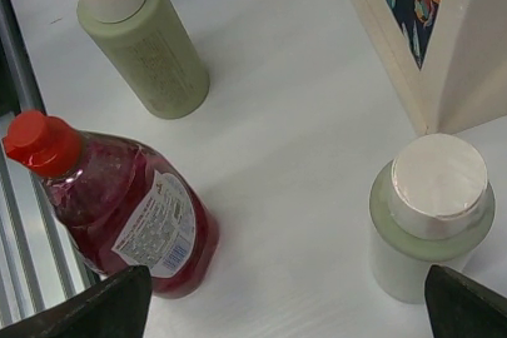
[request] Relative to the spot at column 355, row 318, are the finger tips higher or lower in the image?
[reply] Higher.
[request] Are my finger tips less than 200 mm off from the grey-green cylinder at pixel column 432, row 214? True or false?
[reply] True.
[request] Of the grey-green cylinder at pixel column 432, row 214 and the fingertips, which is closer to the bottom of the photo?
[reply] The fingertips.
